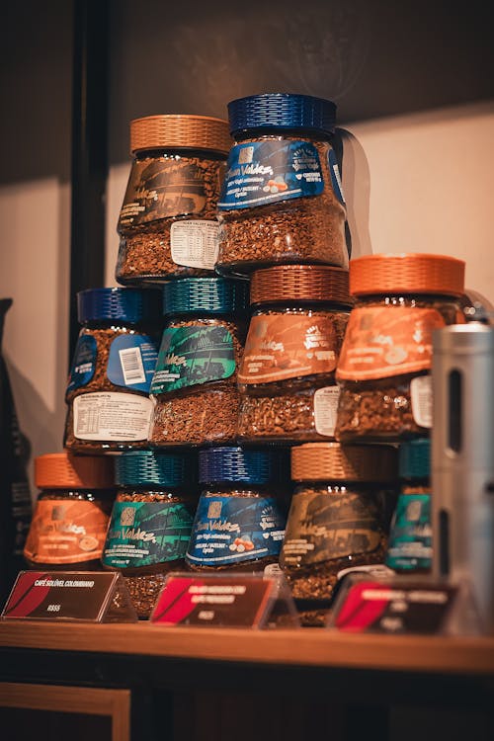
**Question:** Length of the price label holder at (x=224, y=601)? Roughly is fine.
**Answer:** The physical length of the price label holder at (x=224, y=601) comes to roughly 85 mm.

**Question:** what length is the blue plastic lid at (x=282, y=113)
Roughly is fine.
**Answer:** The longest side of the blue plastic lid at (x=282, y=113) is approximately 75 mm.

**Question:** Estimate which is larger: the glass coffee jar at (x=394, y=343) or the orange plastic lid at (x=406, y=274).
**Answer:** When sizing up the glass coffee jar at (x=394, y=343) and the orange plastic lid at (x=406, y=274), the larger one is the glass coffee jar.

